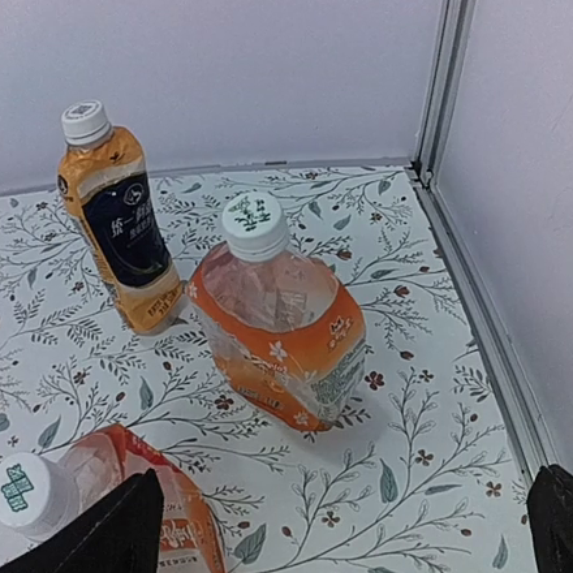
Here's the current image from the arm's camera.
Given the gripper's current pointing direction, how far ahead of the fingertips is the white cap near x=254, y=227? -> 12.4 cm
lateral offset of the white cap near x=254, y=227 from the gripper fingers? -> 3.9 cm left
How far would my fingertips travel in a straight line to get to the bottle near x=104, y=184? -> 25.6 cm
